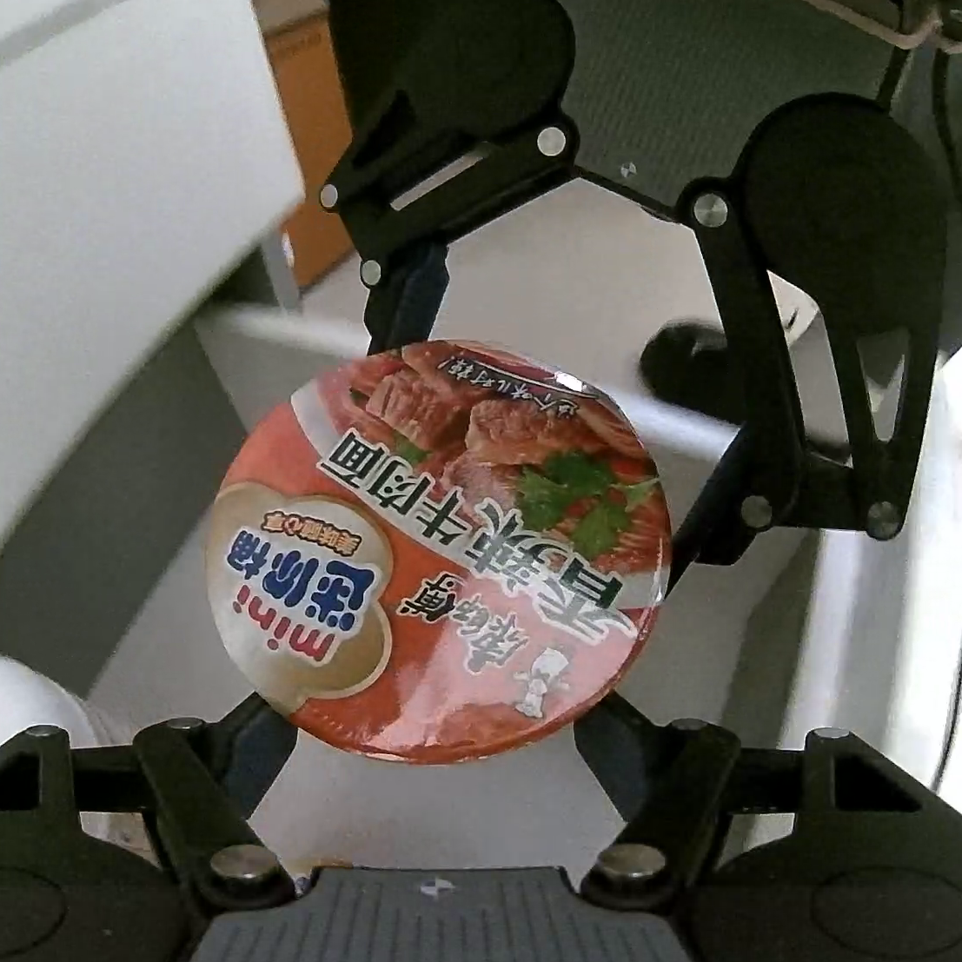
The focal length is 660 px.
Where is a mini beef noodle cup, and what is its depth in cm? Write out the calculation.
Pixel: (440, 553)
Edge pixels: (212, 612), (664, 494)
Size in pixels = sqrt((664 - 212)^2 + (612 - 494)^2) = 467 px
Real size ≈ 10.0 cm
Distance from the camera = focal length * real size / size in pixels = 660 * 10.0 / 467 = 14.1 cm
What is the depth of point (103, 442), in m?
0.296
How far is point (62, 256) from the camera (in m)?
0.183
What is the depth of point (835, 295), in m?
0.126
